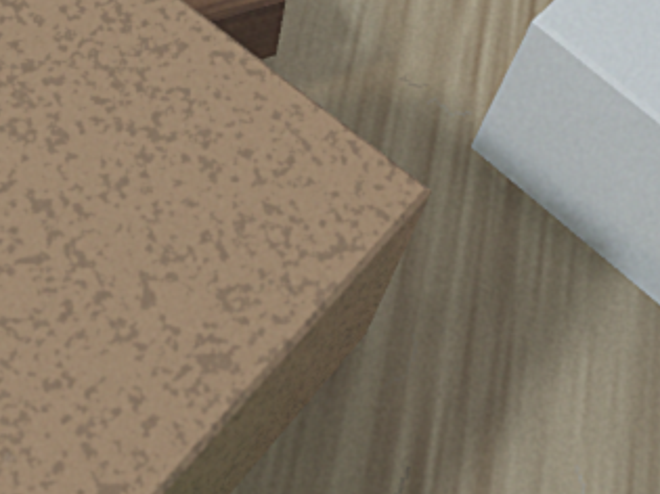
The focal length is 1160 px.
[request] What's the z-distance of the box located at 34,302 from the camera? [cm]
[reply] approx. 13.0 cm
[request] Is pixel 340,132 at a shallower depth than pixel 614,199?
[reply] yes
[request] What's the depth of pixel 330,281 in this frame? [cm]
[reply] approx. 13.5 cm
[request] Pixel 378,474 nearer to the lens than pixel 474,65?
[reply] yes
[request] Measure the straight-line distance from the box located at 34,302 to pixel 330,281. [cm]
[reply] approx. 3.3 cm
